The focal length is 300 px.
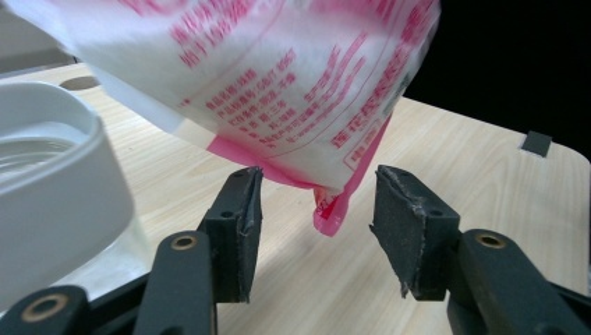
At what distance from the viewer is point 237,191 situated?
0.282 feet

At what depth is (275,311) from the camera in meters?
0.15

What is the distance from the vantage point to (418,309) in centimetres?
15.8

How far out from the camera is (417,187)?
8.7 centimetres

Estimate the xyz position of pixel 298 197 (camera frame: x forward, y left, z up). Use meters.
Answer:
(0.222, -0.002, -0.022)

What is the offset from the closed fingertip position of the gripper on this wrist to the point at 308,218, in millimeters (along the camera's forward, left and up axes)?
(93, 1, -27)

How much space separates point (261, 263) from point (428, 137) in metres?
0.21

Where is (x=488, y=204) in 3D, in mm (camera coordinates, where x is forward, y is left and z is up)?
(224, -144, -27)

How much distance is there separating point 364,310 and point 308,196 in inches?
3.54

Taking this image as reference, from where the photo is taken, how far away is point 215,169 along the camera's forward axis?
0.25m

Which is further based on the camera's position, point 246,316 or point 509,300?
point 246,316

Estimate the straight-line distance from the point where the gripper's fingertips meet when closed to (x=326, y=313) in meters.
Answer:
0.08

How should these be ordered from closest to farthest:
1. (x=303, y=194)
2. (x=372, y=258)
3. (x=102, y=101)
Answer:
(x=372, y=258)
(x=303, y=194)
(x=102, y=101)

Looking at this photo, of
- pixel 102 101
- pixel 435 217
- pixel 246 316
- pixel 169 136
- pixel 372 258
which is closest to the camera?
pixel 435 217

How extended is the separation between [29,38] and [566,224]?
1.87 m

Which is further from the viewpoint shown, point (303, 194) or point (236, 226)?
point (303, 194)

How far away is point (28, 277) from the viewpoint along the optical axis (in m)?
0.09

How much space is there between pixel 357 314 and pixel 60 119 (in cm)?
16.2

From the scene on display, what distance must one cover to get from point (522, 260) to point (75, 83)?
476 mm

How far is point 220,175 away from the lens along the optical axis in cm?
23.9

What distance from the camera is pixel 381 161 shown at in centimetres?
26.2

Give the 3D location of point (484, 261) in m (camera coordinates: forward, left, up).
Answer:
(0.060, -0.038, -0.019)

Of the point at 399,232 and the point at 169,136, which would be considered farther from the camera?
the point at 169,136

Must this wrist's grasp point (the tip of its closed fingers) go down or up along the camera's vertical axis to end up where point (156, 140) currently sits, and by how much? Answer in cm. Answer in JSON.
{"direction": "up", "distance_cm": 3.2}

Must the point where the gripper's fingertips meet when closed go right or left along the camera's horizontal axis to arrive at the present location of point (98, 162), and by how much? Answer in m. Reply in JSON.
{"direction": "left", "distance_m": 0.068}

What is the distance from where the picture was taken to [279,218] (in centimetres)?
20.6
